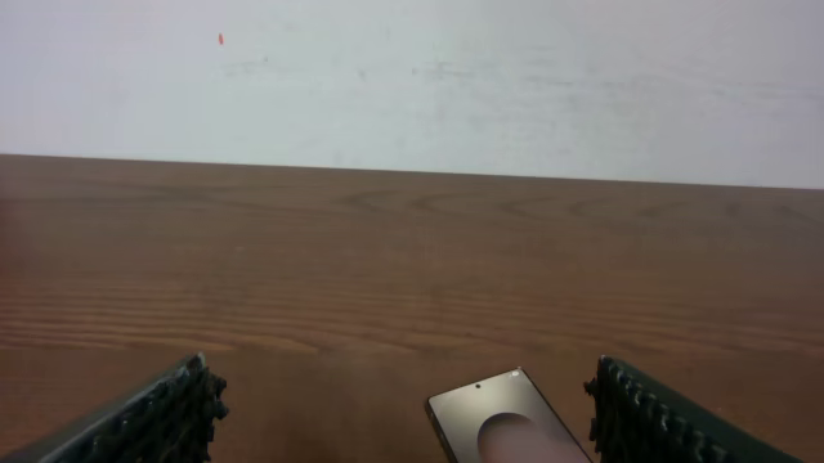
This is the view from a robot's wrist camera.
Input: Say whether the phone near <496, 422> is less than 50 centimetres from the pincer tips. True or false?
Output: true
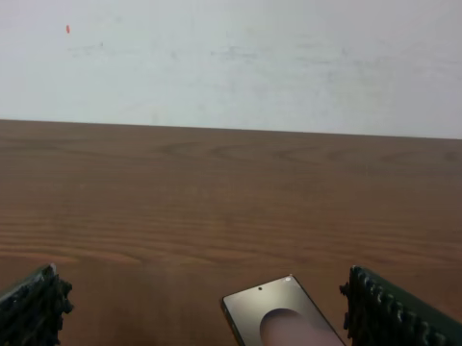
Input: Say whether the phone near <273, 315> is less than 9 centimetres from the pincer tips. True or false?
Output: false
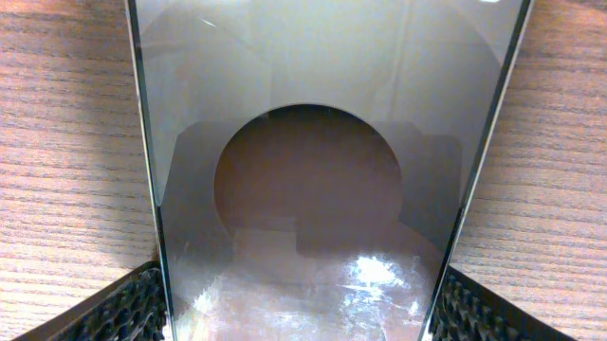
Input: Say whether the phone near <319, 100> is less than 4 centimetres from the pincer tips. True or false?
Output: false
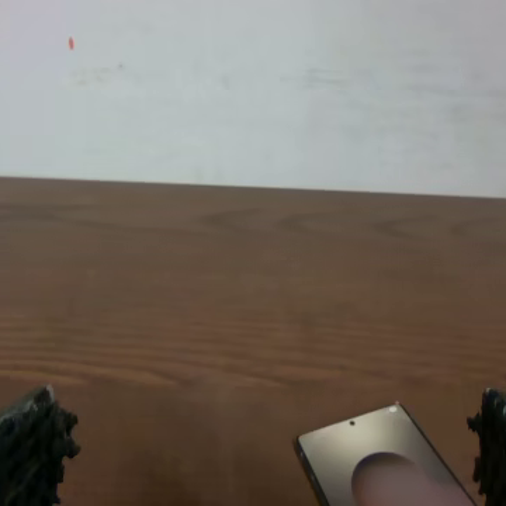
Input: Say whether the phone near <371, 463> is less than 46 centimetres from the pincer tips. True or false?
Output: true
